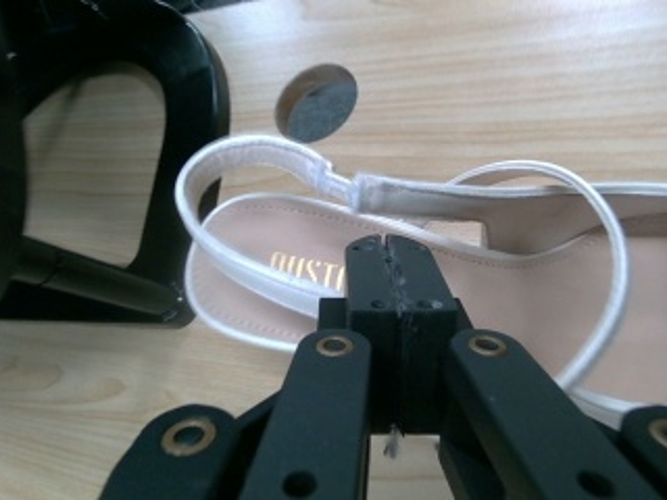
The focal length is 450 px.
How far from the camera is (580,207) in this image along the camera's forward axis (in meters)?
0.148

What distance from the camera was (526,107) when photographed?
196 mm

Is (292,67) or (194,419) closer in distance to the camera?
(194,419)

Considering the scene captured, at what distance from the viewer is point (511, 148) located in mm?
193

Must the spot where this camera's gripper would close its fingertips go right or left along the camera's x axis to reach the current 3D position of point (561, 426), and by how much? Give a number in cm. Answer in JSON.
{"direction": "right", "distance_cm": 1.6}

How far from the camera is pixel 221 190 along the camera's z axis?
0.828 ft

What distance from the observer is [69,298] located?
0.853 feet

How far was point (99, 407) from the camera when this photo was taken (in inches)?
9.48

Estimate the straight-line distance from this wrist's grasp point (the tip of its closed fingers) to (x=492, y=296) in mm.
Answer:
82

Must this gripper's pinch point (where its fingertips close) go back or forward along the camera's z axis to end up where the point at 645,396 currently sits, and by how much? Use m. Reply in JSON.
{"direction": "forward", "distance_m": 0.036}

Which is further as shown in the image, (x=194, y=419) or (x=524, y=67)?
(x=524, y=67)

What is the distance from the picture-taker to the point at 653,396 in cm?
14.7

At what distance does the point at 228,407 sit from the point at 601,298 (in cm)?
16.3

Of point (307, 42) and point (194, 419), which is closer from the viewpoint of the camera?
point (194, 419)

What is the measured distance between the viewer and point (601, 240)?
0.547 ft

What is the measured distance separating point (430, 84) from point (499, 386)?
7.37 inches

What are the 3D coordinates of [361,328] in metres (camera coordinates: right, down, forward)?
(0.005, 0.014, 0.082)

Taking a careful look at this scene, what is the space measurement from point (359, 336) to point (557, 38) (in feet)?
0.628

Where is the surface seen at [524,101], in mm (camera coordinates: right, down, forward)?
(85, -66, 197)

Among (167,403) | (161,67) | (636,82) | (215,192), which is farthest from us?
(161,67)

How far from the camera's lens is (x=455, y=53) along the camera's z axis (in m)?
0.220

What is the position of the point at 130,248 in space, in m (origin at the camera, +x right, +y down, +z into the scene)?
(-0.119, -0.001, 0.267)

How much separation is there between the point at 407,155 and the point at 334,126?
4.7cm

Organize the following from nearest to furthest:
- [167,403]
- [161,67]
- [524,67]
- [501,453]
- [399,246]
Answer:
1. [501,453]
2. [399,246]
3. [524,67]
4. [167,403]
5. [161,67]

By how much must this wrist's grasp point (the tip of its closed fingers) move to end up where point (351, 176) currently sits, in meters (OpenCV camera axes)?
(-0.003, -0.045, 0.110)

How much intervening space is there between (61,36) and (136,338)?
0.254 metres

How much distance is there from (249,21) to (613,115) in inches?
8.65
